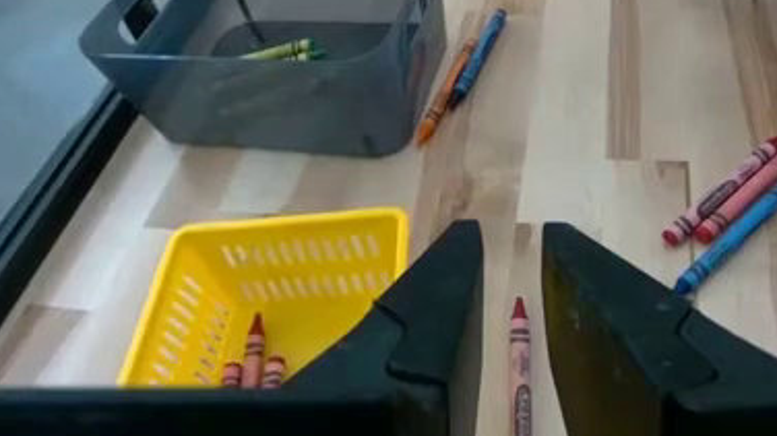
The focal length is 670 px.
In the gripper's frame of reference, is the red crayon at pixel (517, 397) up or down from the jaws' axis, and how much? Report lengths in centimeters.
Move the gripper 14.7 cm down.

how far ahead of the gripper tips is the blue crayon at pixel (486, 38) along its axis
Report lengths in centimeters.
Approx. 33.9 cm.

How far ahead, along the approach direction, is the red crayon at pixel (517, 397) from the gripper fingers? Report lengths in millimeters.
Roughly 132 mm.

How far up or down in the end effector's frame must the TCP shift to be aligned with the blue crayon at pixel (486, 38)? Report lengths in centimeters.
Shift 3.6 cm down.

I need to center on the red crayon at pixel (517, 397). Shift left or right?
That's right.

